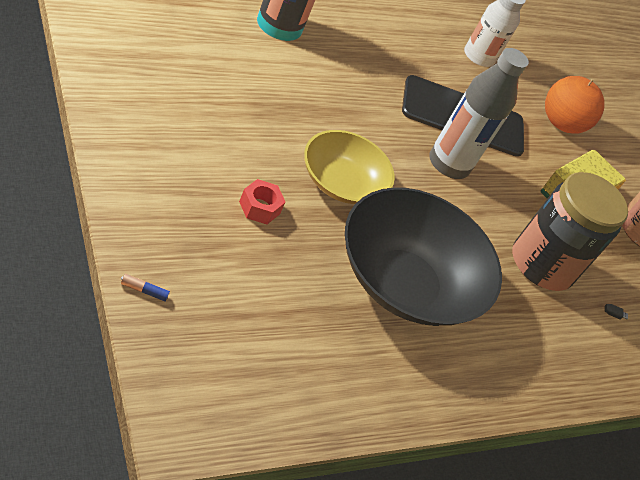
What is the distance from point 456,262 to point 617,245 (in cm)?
24.6

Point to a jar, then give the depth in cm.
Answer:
(570,231), 98.1 cm

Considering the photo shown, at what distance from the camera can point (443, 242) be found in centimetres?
101.9

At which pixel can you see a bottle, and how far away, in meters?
(494, 32), 1.237 meters

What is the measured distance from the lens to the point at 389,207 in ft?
3.300

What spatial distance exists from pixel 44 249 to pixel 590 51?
0.947 metres

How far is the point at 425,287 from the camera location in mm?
989

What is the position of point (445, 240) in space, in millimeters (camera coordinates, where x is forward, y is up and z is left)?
(1019, -1, -133)

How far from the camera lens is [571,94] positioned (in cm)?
119.7

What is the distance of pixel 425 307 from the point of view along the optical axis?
971 millimetres

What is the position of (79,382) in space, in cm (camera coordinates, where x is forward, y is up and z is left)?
(151.1, -22.5, 37.9)

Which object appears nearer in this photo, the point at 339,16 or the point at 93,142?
the point at 93,142

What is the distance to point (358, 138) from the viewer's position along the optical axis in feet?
3.499

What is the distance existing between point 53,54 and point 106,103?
91 millimetres

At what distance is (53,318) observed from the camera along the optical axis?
1.567 meters

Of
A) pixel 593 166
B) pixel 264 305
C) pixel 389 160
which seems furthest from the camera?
pixel 593 166

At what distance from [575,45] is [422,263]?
0.553 meters

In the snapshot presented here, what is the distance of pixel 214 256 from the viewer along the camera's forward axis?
929mm

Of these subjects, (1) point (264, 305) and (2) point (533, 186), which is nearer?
(1) point (264, 305)
